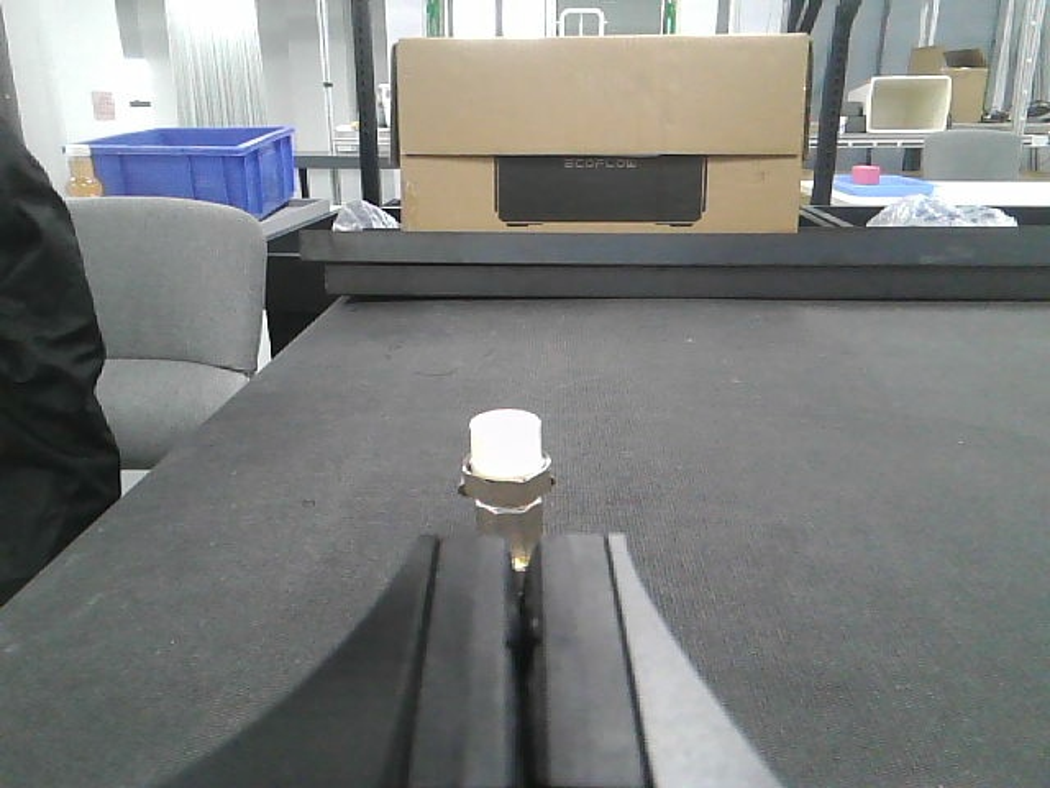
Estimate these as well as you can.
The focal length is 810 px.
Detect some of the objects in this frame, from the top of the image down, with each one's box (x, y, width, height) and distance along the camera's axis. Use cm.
brown cardboard box: [395, 36, 414, 195], 93.5 cm
black jacket: [0, 125, 120, 479], 72.5 cm
blue plastic crate: [85, 126, 210, 92], 167.5 cm
clear plastic bag: [868, 195, 149, 32], 172.5 cm
gray chair: [69, 197, 197, 273], 124.1 cm

